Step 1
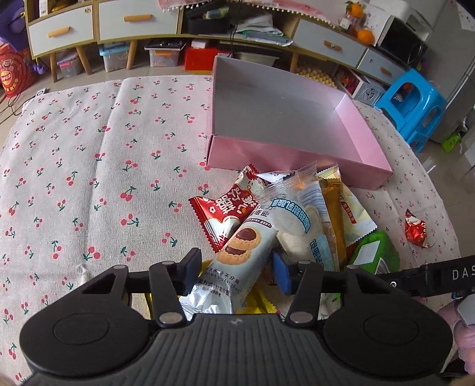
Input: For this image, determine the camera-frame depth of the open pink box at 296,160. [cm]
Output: Approximately 21.9 centimeters.
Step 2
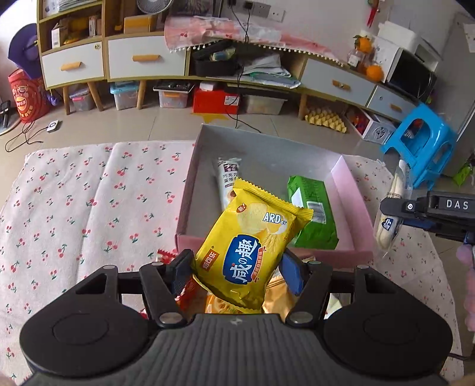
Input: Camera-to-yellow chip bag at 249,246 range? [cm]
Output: Approximately 13.4 centimeters.
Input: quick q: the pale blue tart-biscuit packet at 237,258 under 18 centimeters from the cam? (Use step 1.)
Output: Yes.
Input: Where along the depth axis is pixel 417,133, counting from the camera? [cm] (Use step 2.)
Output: Approximately 109.5 centimeters.
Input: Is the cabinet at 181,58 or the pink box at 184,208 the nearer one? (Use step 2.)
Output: The pink box.
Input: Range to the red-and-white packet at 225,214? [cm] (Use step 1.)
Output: Approximately 17.6 centimeters.
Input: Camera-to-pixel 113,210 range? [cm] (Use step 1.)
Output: Approximately 18.0 centimeters.
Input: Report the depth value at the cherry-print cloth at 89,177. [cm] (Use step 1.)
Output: Approximately 19.2 centimeters.
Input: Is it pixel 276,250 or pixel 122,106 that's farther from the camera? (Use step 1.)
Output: Pixel 122,106.
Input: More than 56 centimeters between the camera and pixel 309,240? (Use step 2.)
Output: No.
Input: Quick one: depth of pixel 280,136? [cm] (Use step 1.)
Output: Approximately 28.2 centimeters.
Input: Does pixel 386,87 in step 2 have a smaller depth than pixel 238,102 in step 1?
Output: No.
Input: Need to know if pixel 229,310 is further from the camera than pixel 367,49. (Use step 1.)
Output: No.
